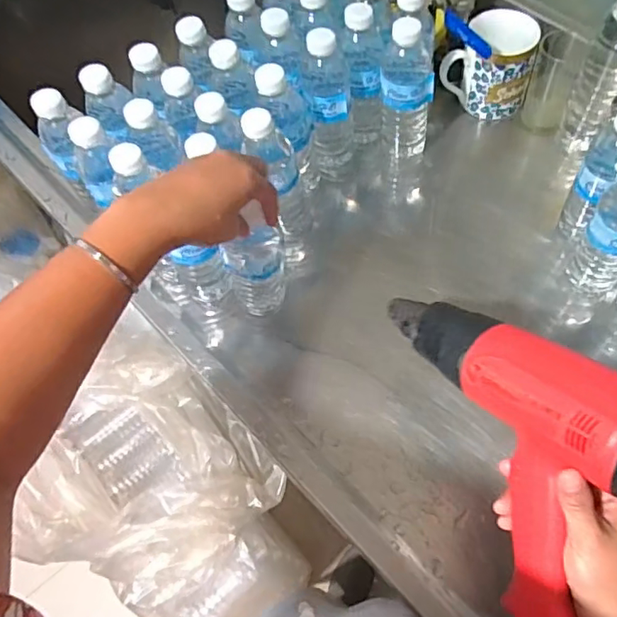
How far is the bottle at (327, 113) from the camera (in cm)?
65.1
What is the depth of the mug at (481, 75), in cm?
71.8
